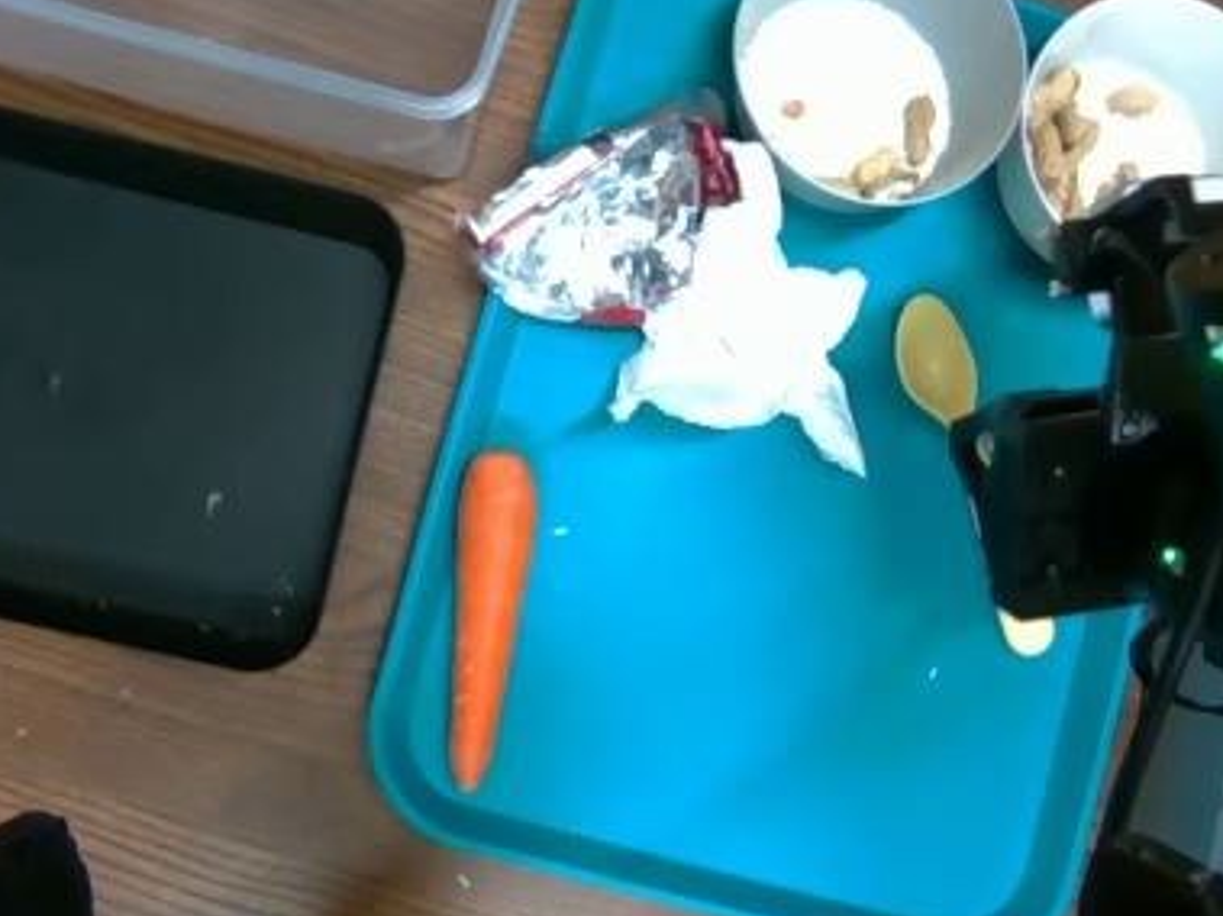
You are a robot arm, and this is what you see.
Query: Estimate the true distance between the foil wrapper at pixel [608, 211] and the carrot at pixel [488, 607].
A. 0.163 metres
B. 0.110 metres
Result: A. 0.163 metres
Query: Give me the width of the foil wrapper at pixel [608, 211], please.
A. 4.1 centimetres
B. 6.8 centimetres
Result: B. 6.8 centimetres
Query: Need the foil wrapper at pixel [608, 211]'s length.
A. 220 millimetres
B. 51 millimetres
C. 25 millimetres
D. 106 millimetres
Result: D. 106 millimetres
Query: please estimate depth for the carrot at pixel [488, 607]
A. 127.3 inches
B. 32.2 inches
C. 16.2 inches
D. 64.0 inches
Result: C. 16.2 inches
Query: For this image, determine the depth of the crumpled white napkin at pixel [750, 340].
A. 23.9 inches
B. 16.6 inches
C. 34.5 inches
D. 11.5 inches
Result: B. 16.6 inches
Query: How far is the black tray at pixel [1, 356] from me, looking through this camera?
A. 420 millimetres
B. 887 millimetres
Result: A. 420 millimetres
